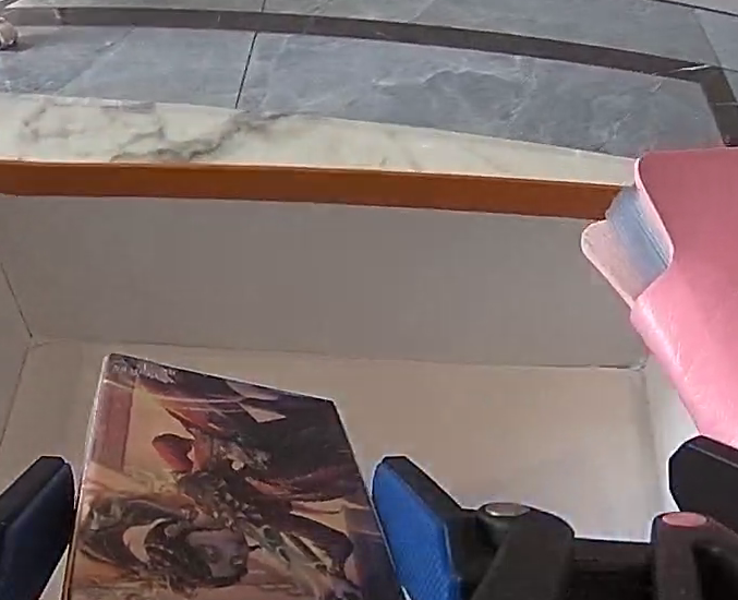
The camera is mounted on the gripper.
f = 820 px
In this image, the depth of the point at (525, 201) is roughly 288 millimeters.
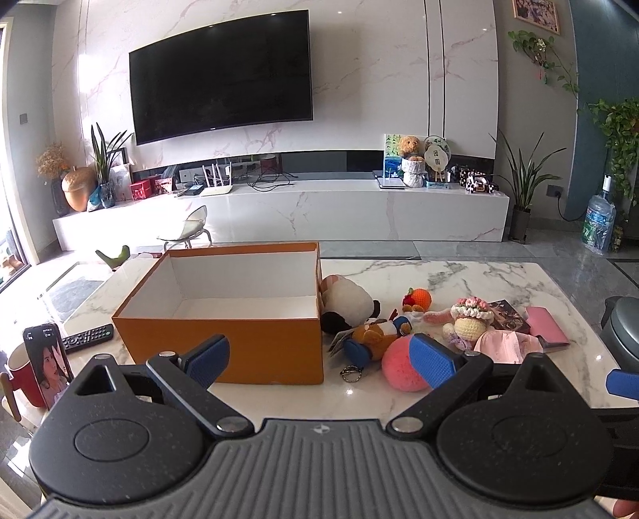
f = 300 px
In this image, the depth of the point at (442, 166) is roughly 1602 millimeters.
